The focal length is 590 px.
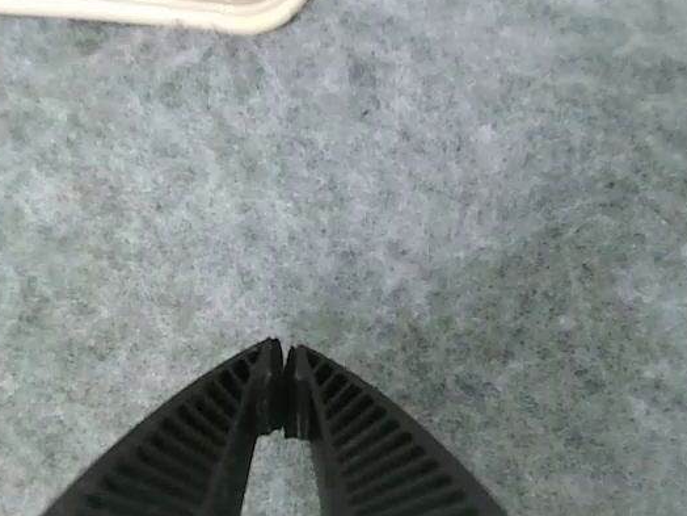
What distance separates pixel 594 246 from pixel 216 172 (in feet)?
0.316

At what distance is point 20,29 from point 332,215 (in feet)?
0.315

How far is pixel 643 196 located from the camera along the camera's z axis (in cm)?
15.0

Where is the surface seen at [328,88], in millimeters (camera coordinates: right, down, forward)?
(-4, -43, 153)

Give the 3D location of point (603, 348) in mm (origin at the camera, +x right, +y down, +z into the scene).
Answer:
(64, 22, 146)

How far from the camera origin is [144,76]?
0.153m

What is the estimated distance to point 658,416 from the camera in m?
0.145

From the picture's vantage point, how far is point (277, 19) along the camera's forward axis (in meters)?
0.153

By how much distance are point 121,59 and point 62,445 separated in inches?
3.87

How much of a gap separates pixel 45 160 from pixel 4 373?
5.4 centimetres

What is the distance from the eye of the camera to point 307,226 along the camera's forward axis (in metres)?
0.149

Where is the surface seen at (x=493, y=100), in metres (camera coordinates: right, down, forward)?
(0.038, -0.040, 0.152)

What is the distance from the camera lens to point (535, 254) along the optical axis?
14.9 cm

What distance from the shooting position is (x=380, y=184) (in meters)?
0.150

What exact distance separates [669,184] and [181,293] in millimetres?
125

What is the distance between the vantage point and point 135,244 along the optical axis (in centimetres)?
14.8

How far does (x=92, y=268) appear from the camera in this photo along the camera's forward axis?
14.7cm

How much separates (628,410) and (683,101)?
0.258 feet
